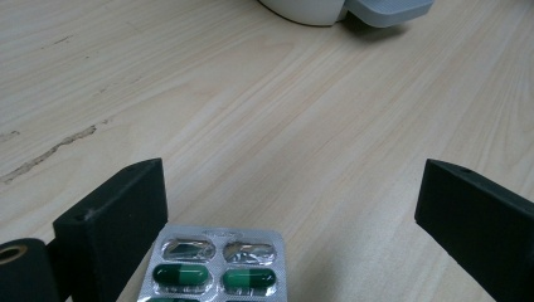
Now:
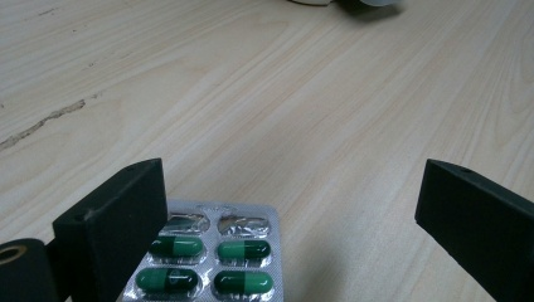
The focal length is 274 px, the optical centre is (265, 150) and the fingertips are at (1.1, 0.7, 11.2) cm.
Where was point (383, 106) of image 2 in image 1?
[389, 127]
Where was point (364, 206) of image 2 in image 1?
[371, 231]
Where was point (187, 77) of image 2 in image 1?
[194, 101]
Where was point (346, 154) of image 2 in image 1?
[352, 177]
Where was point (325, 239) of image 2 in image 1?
[330, 265]
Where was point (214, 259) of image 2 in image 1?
[220, 287]
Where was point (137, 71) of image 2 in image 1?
[146, 95]
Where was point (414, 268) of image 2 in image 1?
[423, 296]
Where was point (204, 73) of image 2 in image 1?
[211, 97]
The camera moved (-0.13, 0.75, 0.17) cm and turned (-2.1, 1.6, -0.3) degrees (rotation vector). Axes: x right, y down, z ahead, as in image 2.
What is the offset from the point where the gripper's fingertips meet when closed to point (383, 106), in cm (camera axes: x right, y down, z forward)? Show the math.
Same point in image 1: (389, 127)
Lens distortion: small
Corrected for the turn = (389, 127) rotated by (2.1, -1.6, 0.3) degrees = (380, 118)
Disparity in y = 118 - 106 = 12 px
Pixels from centre = 118 - 150 = -32 px
Depth = (focal length × move down - pixels from centre × move ahead) / disparity = (274 × 0.75 - (-32) × 0.17) / 12 = (205.5 - (-5.44)) / 12 = 210.94 / 12 = 17.6 cm
Right of the camera = (x - centre x) × depth / focal length = (383 - 265) × 17.6 / 274 = 7.6 cm
Down from the camera = (y - centre y) × depth / focal length = (106 - 150) × 17.6 / 274 = -2.8 cm
Offset = (right, down, depth) - fingertips = (7.6, -2.8, 17.6) - (1.1, 0.7, 11.2) = (6.5, -3.5, 6.4) cm
Between the fingers? no
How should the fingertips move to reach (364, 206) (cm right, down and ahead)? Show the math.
Same point in image 1: (371, 231)
Lens distortion: small
Corrected for the turn = (371, 231) rotated by (2.1, -1.6, 0.3) degrees = (361, 220)
Disparity in y = 220 - 206 = 14 px
Pixels from centre = 220 - 150 = 70 px
Depth = (focal length × move down - pixels from centre × move ahead) / disparity = (274 × 0.75 - 70 × 0.17) / 14 = (205.5 - 11.9) / 14 = 193.6 / 14 = 13.8 cm
Right of the camera = (x - centre x) × depth / focal length = (364 - 265) × 13.8 / 274 = 5.0 cm
Down from the camera = (y - centre y) × depth / focal length = (206 - 150) × 13.8 / 274 = 2.8 cm
Offset = (right, down, depth) - fingertips = (5.0, 2.8, 13.8) - (1.1, 0.7, 11.2) = (3.9, 2.1, 2.6) cm
Between the fingers? no
